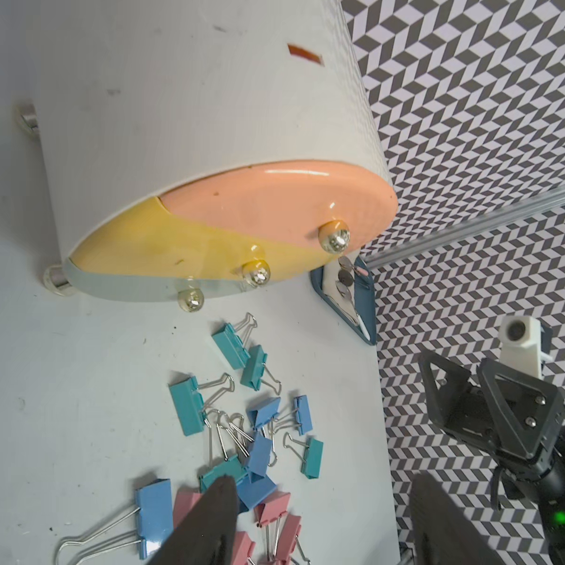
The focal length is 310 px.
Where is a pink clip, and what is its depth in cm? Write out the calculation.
Location: (270, 511)
Edge pixels: (256, 517), (289, 497)
Span in the image = sqrt((289 - 256)**2 + (517 - 497)**2) = 39 px
Actual span ~ 5.0 cm
Distance from the camera = focal length * actual span / span in the image = 310 * 5.0 / 39 = 39.7 cm
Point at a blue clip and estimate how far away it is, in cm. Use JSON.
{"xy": [151, 497], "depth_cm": 27.2}
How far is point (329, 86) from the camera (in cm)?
17.6
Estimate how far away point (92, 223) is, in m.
0.166
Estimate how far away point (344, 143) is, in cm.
17.4
